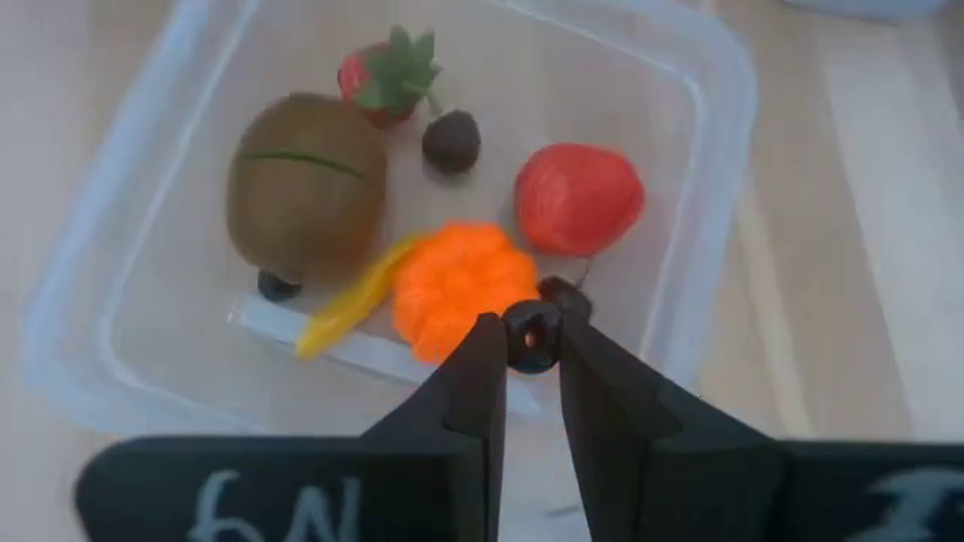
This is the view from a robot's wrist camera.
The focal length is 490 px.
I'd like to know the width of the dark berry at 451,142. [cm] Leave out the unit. 2.5
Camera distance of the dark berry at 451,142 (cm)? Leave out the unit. 20.2
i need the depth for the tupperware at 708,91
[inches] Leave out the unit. 10.3
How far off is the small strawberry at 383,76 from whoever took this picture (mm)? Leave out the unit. 192
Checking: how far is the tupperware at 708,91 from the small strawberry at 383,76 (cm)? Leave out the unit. 17.6
